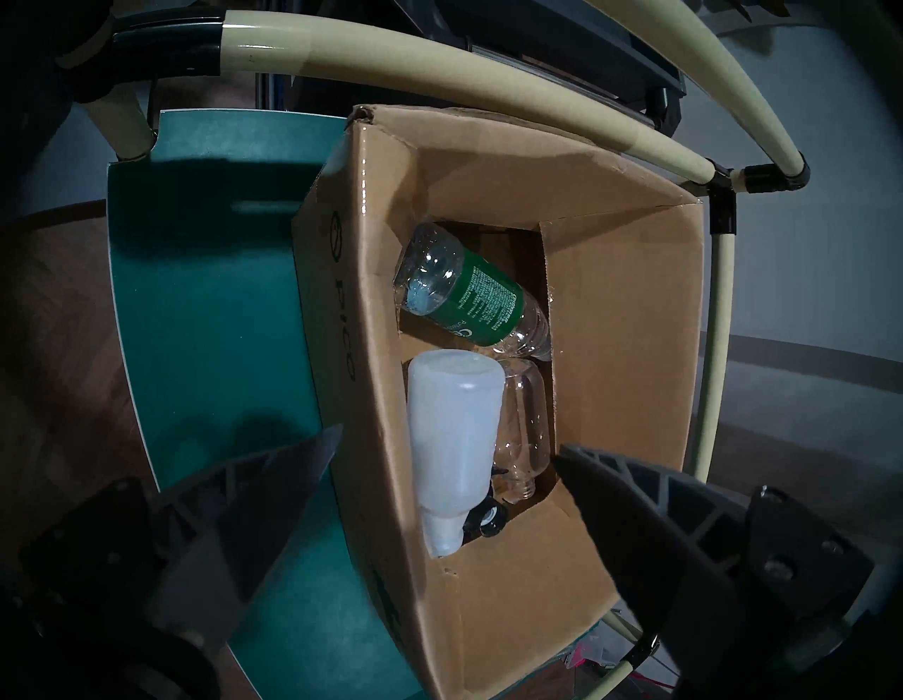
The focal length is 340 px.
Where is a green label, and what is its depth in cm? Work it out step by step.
Pixel: (481, 309)
Edge pixels: (463, 337), (500, 270)
Size in pixels = sqrt((500 - 463)**2 + (337 - 270)**2) = 77 px
Real size ~ 5.6 cm
Distance = focal length * real size / size in pixels = 340 * 5.6 / 77 = 24.7 cm
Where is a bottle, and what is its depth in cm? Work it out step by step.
Pixel: (446, 285)
Edge pixels: (460, 336), (496, 268)
Size in pixels = sqrt((496 - 460)**2 + (336 - 268)**2) = 77 px
Real size ~ 5.5 cm
Distance = focal length * real size / size in pixels = 340 * 5.5 / 77 = 24.3 cm
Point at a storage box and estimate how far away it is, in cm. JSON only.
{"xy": [597, 234], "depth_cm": 25.4}
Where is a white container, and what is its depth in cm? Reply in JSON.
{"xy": [456, 387], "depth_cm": 22.7}
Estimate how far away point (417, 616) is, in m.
0.137
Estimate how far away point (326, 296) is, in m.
0.152
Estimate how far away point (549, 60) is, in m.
0.256
